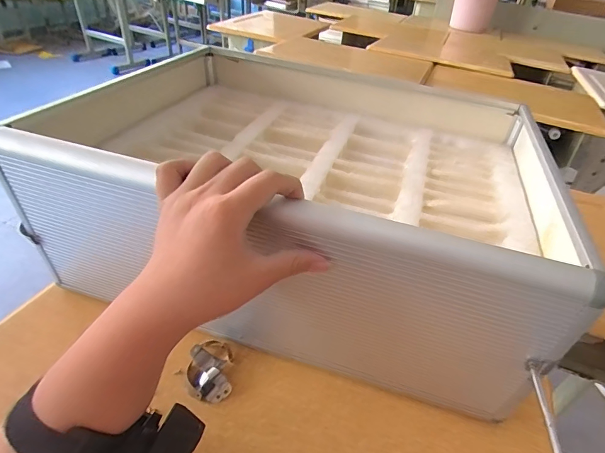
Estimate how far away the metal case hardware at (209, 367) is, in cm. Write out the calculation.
Edge pixels: (211, 339), (211, 403)
Actual span ~ 6.5 cm
Span in pixels = 403 - 339 = 64 px
Focal length ~ 370 px
Depth = focal length * actual span / span in pixels = 370 * 6.5 / 64 = 37.6 cm
